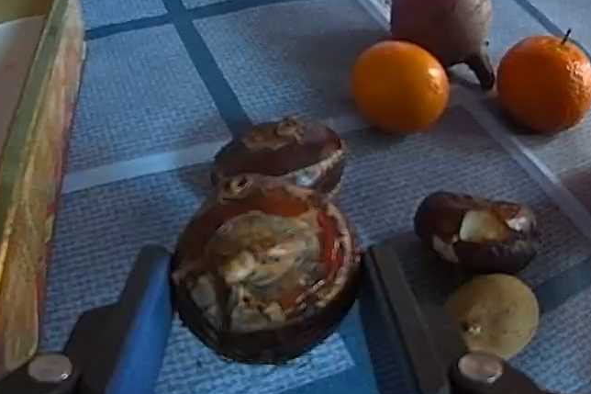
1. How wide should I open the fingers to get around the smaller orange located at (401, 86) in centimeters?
roughly 3.9 cm
